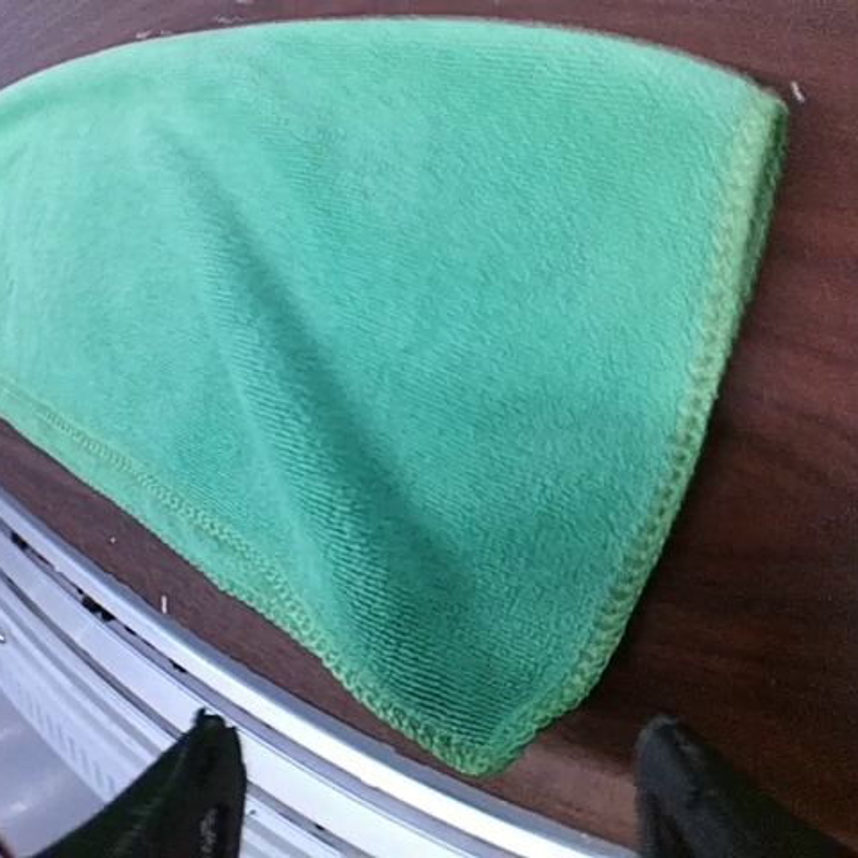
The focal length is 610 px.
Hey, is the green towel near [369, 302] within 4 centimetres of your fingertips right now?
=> nope
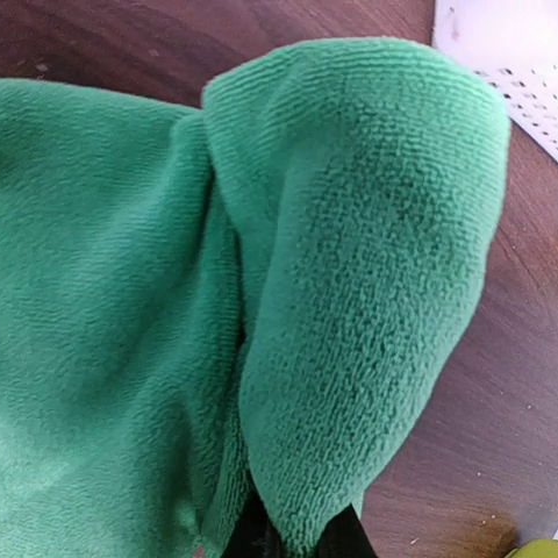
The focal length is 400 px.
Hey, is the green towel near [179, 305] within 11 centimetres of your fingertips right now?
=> yep
